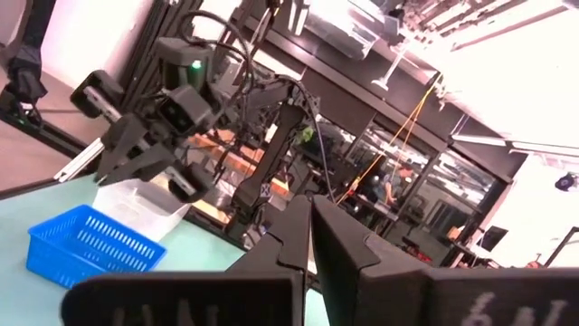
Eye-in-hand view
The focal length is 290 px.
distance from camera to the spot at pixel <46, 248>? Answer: 0.37 m
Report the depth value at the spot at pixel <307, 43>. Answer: 3.72 m
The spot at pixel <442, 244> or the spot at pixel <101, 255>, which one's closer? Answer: the spot at pixel <101, 255>
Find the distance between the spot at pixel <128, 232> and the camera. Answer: 0.48 m
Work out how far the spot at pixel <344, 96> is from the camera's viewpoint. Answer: 3.83 m
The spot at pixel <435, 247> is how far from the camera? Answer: 4.04 m
